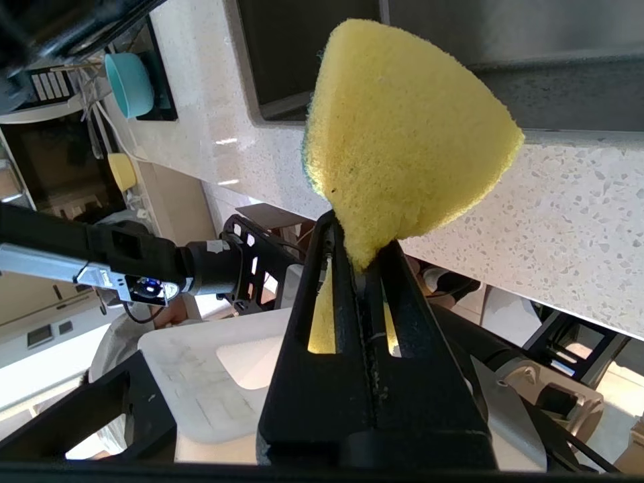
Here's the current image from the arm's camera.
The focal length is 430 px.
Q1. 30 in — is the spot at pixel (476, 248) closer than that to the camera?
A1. yes

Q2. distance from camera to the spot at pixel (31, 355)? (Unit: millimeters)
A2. ~3310 mm

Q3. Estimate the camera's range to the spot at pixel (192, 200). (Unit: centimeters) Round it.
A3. ~141 cm

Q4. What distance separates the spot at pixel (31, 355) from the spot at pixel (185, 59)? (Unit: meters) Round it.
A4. ~3.59 m

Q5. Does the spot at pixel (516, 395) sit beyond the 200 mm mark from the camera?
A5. yes

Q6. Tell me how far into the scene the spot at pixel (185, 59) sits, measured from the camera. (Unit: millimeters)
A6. ~627 mm

